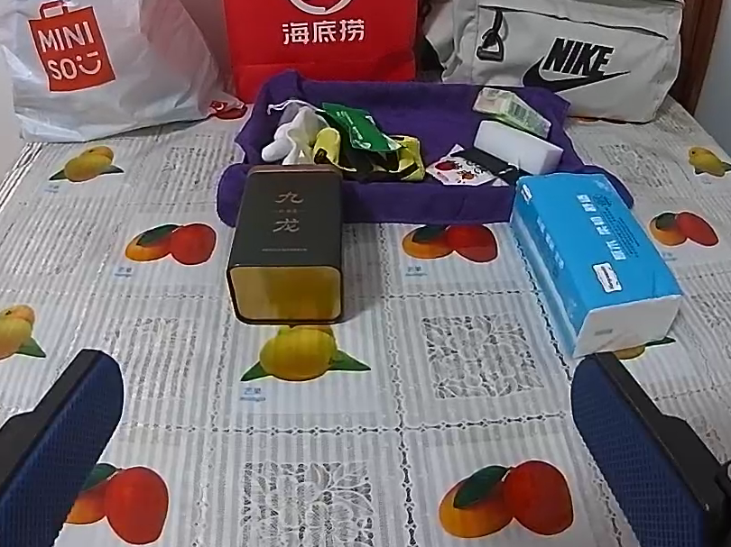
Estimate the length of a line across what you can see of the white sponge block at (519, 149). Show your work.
Physical size ≈ 8.8 cm
Opposite edges: (477, 131), (557, 165)
Apparent size = √((557 - 477)² + (165 - 131)²) = 87 px
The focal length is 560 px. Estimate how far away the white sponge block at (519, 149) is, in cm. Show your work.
Distance from the camera = focal length × physical size / apparent size = 560 × 8.8 / 87 = 56.6 cm
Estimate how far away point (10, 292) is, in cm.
42.1
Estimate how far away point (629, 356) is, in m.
0.371
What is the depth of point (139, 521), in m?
0.276
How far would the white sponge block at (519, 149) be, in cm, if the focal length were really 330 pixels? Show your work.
Distance from the camera = focal length × physical size / apparent size = 330 × 8.8 / 87 = 33.4 cm
